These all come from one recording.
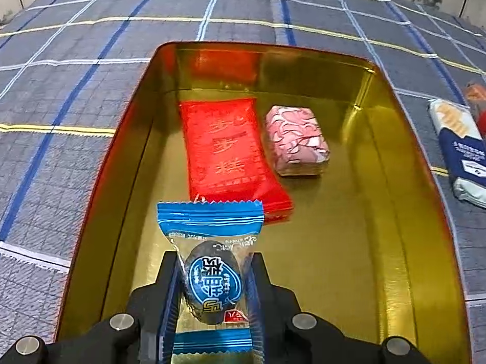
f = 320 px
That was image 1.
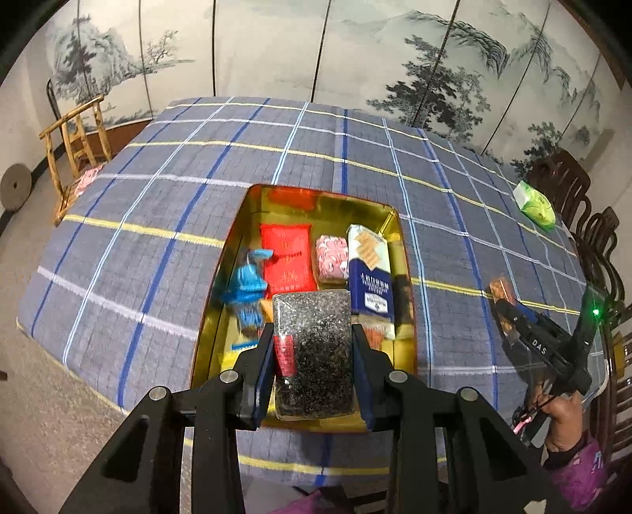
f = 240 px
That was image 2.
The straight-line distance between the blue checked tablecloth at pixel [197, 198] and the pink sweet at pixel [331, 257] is 208 millimetres.
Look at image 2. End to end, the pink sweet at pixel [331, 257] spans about 53 millimetres.
